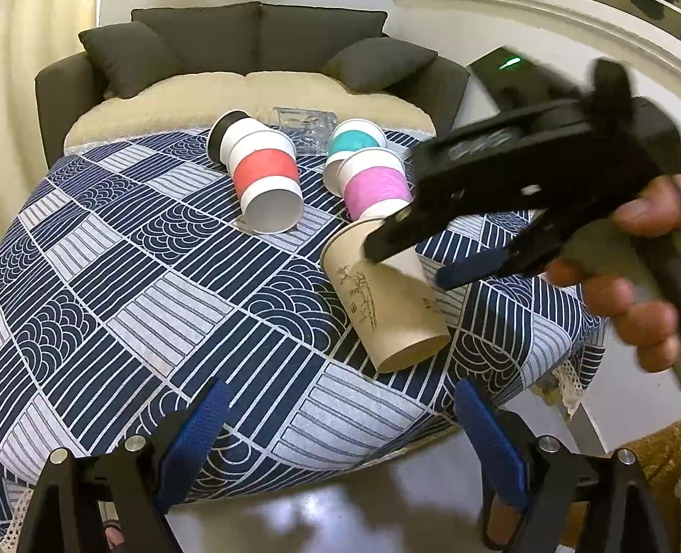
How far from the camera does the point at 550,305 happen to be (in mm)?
281

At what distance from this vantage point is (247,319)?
207mm

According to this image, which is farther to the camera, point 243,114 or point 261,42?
point 261,42

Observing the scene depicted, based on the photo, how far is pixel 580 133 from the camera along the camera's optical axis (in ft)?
0.241

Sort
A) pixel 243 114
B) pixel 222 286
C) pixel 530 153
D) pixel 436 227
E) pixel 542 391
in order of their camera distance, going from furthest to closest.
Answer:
pixel 542 391 → pixel 243 114 → pixel 222 286 → pixel 436 227 → pixel 530 153

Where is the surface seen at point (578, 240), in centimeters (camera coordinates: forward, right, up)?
(10.7, 10.6, 1.8)

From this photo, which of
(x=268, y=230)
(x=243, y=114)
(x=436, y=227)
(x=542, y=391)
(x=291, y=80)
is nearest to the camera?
(x=436, y=227)

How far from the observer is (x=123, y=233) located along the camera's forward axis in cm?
24.8

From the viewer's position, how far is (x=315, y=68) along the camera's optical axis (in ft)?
3.524

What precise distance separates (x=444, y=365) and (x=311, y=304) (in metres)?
0.107

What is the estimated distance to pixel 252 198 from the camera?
0.242 metres

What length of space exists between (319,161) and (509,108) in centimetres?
31.5

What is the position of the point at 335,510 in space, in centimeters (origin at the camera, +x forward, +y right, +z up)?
(42.8, -1.1, -40.8)

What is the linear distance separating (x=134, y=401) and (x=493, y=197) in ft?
0.732

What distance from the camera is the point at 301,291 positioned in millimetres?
235

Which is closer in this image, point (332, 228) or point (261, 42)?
point (332, 228)

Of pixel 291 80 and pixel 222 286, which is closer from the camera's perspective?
pixel 222 286

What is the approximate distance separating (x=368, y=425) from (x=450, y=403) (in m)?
0.068

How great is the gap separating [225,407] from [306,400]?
7.6 centimetres

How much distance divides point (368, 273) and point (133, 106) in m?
0.872

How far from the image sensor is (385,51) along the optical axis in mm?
841

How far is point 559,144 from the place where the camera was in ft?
0.265

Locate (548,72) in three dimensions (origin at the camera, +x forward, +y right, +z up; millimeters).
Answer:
(98, 98, 101)
